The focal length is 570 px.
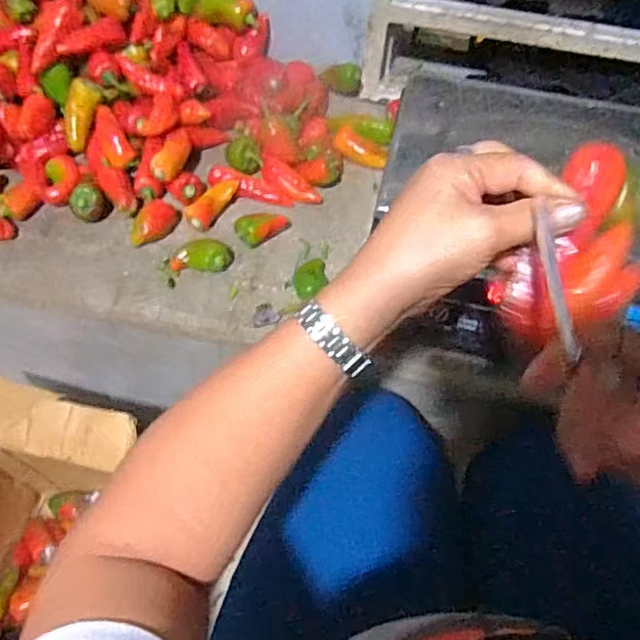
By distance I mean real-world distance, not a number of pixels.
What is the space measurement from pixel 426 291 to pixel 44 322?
0.542 m

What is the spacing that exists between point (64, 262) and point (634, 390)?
60.6 cm

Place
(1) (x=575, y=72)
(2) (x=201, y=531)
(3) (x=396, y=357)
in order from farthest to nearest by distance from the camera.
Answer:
(1) (x=575, y=72) > (3) (x=396, y=357) > (2) (x=201, y=531)

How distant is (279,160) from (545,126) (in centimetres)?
31.6

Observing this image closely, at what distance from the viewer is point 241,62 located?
775 millimetres

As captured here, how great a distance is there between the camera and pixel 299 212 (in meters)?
0.719

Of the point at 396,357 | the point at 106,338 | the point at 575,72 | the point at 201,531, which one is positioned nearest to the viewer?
the point at 201,531

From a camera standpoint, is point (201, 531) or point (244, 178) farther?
point (244, 178)

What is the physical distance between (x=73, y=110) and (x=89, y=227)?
14.5 cm

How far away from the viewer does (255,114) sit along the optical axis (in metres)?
0.724

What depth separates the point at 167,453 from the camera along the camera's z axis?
29.1 cm

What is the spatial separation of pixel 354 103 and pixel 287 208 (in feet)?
0.703

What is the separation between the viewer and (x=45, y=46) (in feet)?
2.291

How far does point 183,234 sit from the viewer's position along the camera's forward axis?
2.230 ft

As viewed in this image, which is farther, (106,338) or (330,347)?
(106,338)

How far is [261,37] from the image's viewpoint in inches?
30.34

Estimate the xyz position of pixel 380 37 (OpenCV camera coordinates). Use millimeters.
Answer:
(77, -361, 734)

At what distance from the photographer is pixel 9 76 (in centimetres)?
72.1

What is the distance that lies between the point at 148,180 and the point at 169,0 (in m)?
0.243

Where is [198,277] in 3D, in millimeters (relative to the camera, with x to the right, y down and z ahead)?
(-139, -49, 657)

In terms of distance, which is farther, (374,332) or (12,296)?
(12,296)

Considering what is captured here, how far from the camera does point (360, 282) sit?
0.289 meters

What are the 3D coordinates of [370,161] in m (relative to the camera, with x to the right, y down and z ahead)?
(0.066, -0.206, 0.749)
